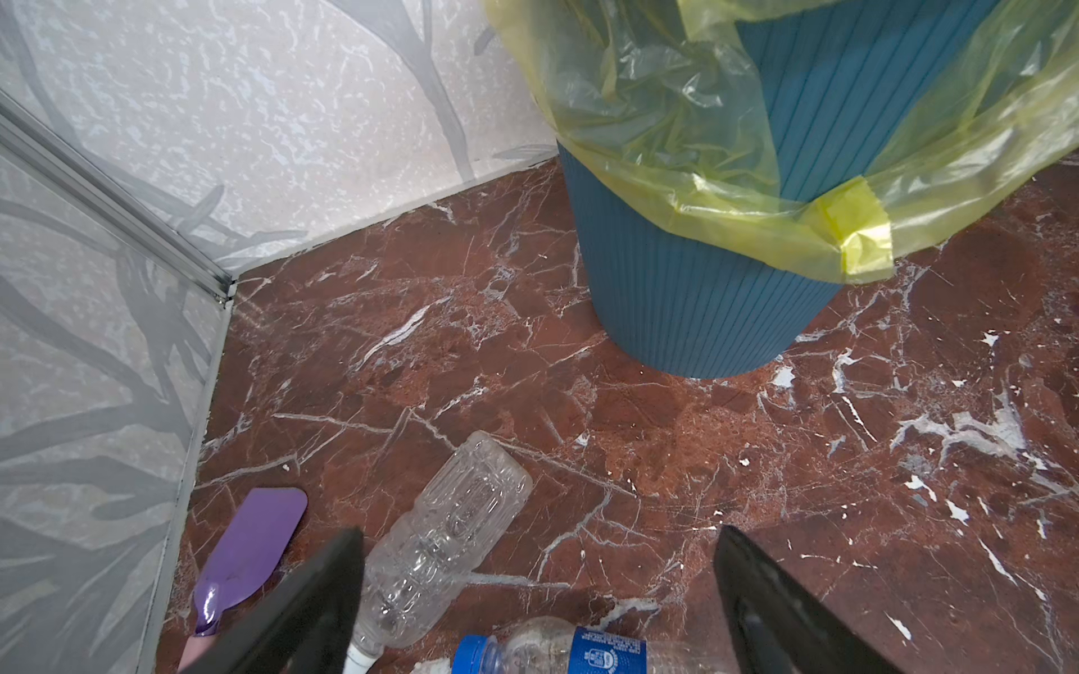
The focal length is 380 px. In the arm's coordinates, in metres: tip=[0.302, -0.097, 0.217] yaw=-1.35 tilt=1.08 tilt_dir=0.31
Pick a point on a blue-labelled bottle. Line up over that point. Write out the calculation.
Blue-labelled bottle: at (584, 651)
Going straight down, the gripper lands at: (587, 588)
Offset right in the picture ≈ -0.002 m
Offset up in the picture ≈ -0.030 m
Picture right, in the arm's axes = (cos(yaw), sin(yaw)) = (cos(-1.35), sin(-1.35)) = (0.219, -0.976)
Picture up, in the arm's axes = (-sin(yaw), cos(yaw)) = (0.976, 0.219)
Move = offset right × picture right + offset up × picture up = -0.002 × (0.219, -0.976) + (-0.030) × (0.976, 0.219) = (-0.030, -0.005) m
Target = tip + move = (0.302, -0.097) + (-0.030, -0.005) = (0.272, -0.102) m
Length of the move = √((-0.030)² + (-0.005)²) = 0.030 m
Already lined up (within 0.02 m)? 0.030 ≥ 0.02, so no
